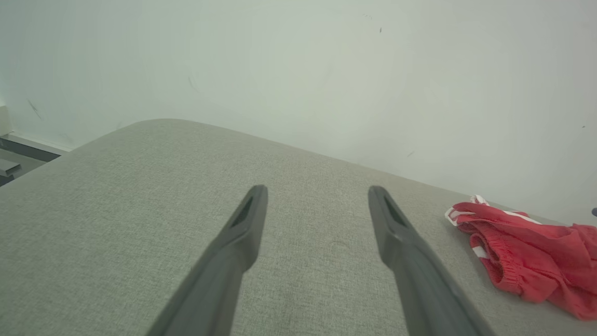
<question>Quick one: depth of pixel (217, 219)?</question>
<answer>26.4 centimeters</answer>
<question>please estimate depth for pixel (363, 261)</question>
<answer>25.3 centimeters</answer>
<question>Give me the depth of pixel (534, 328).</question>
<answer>22.4 centimeters</answer>
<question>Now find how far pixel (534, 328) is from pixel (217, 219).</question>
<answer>34.7 centimeters</answer>
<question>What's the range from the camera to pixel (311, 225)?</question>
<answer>28.2 centimeters</answer>
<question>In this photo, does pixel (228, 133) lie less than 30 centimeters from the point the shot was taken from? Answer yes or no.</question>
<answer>no</answer>
